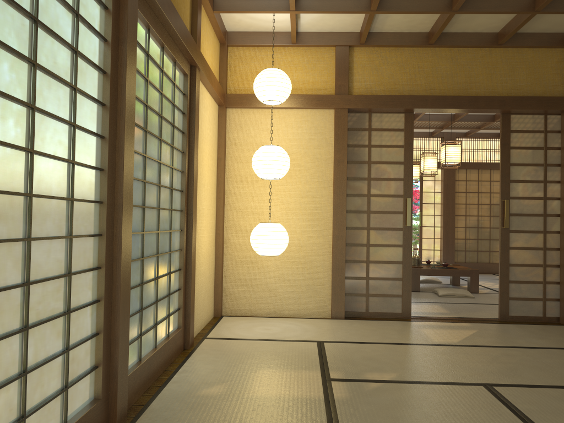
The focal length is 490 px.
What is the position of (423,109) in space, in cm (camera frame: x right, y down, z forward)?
(150, -108, 518)

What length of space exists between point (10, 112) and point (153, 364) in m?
1.94

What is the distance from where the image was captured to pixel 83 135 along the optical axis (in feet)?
6.76

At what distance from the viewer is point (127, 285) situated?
242cm

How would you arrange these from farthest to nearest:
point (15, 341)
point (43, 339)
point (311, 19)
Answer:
point (311, 19) → point (43, 339) → point (15, 341)

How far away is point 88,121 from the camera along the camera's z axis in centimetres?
211

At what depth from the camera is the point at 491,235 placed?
10.4 metres

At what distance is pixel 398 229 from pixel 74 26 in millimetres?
4056

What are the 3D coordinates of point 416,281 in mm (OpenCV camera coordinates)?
(2011, 1045, 7325)

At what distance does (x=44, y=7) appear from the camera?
1736 mm

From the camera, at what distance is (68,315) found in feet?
6.36

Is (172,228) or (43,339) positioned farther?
(172,228)

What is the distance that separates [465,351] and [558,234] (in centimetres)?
221

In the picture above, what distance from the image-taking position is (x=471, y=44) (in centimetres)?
512

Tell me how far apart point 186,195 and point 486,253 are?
839cm

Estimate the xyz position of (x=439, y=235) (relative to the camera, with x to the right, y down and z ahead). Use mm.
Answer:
(3396, 517, 10549)

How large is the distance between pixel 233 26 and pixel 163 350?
3.42 m

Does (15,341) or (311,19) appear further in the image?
(311,19)

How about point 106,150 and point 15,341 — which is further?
point 106,150

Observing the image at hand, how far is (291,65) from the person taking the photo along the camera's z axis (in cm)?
526

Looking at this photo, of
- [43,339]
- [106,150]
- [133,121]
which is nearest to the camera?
[43,339]

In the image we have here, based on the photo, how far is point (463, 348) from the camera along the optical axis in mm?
3977

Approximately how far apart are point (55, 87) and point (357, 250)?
13.0 feet
